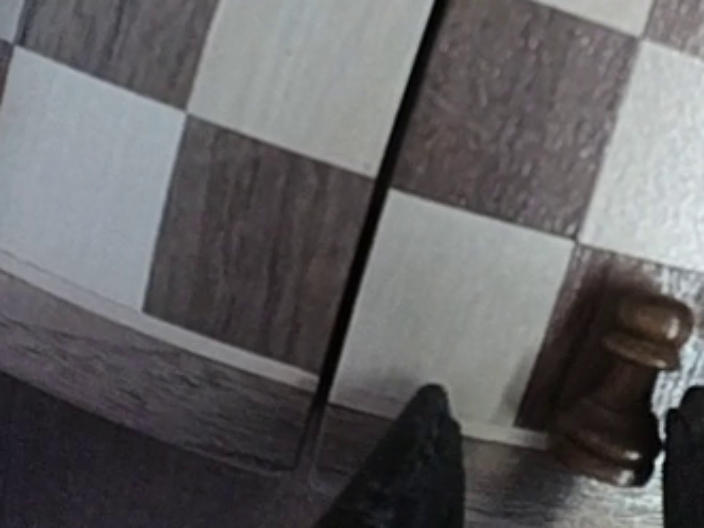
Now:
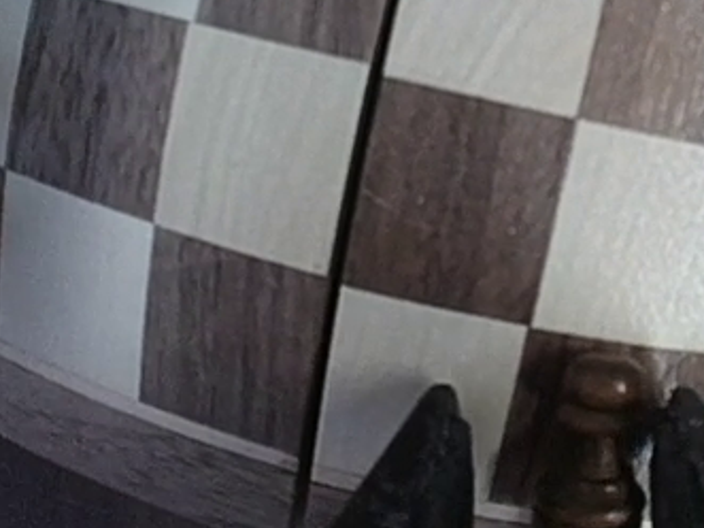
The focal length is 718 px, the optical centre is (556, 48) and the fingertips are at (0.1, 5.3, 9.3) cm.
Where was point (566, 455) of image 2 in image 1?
[597, 380]
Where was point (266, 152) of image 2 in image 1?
[326, 42]
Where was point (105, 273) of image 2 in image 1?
[120, 165]
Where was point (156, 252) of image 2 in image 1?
[185, 143]
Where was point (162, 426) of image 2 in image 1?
[166, 341]
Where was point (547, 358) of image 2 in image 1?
[589, 276]
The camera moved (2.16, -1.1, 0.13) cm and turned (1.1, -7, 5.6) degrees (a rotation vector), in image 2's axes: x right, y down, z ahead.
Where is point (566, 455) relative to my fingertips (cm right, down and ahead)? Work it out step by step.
In image 1: (597, 380)
Lens distortion: significant, but it mostly cancels in the depth
Corrected for the turn = (597, 380) rotated by (-1.1, 7, -5.6) degrees = (721, 393)
Disparity in x = 721 - 566 = 155 px
Pixels from centre = 721 - 556 = 165 px
Depth = (focal length * move right - pixels from centre * move ahead) / disparity = (718 * 2.16 - 165 * 0.13) / 155 = (1550.88 - 21.45) / 155 = 1529.43 / 155 = 9.9 cm
Right of the camera: about 0.2 cm
Down from the camera: about 6.3 cm
Offset = (right, down, depth) - fingertips = (0.2, 6.3, 9.9) - (0.1, 5.3, 9.3) = (0.1, 1.0, 0.6) cm
If I closed now, would that point be between the fingertips? maybe
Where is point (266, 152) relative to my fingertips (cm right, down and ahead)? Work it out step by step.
In image 1: (326, 42)
Lens distortion: significant, but it mostly cancels in the depth
Corrected for the turn = (326, 42) rotated by (-1.1, 7, -5.6) degrees = (420, 73)
Disparity in x = 420 - 266 = 154 px
Pixels from centre = 420 - 556 = -136 px
Depth = (focal length * move right - pixels from centre * move ahead) / disparity = (718 * 2.16 - (-136) * 0.13) / 154 = (1550.88 - (-17.68)) / 154 = 1568.56 / 154 = 10.2 cm
Right of the camera: about -4.4 cm
Down from the camera: about 1.6 cm
Offset = (right, down, depth) - fingertips = (-4.4, 1.6, 10.2) - (0.1, 5.3, 9.3) = (-4.5, -3.7, 0.9) cm
If I closed now, would that point be between the fingertips? no
